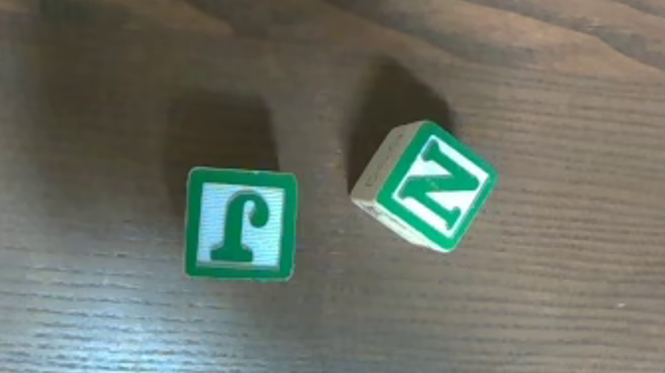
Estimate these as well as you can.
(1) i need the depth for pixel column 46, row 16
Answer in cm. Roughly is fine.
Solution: 19 cm or so.
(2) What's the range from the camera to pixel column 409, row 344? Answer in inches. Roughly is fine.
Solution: The depth is 9 in.
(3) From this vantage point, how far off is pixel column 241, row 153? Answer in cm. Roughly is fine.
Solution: The depth is 21 cm.
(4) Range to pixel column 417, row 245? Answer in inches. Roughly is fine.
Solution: 9 in or so.
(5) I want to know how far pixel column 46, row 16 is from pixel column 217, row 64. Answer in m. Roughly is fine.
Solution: About 0.05 m apart.
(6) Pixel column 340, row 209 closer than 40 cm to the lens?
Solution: Yep
